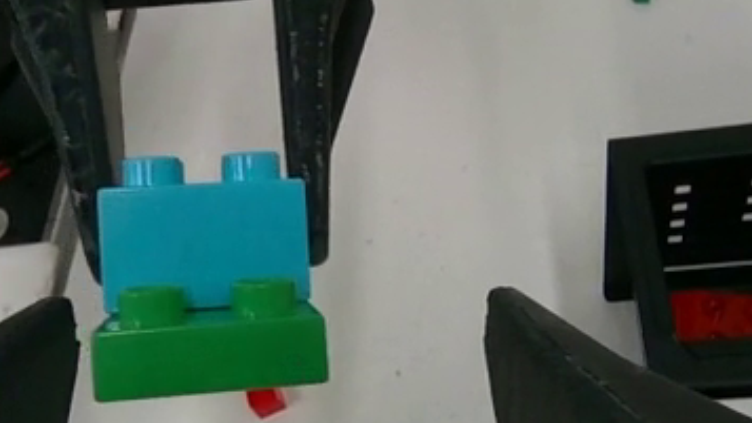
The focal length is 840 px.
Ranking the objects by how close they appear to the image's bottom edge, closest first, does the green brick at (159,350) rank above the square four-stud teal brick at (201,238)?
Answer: yes
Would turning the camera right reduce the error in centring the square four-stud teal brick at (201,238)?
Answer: no
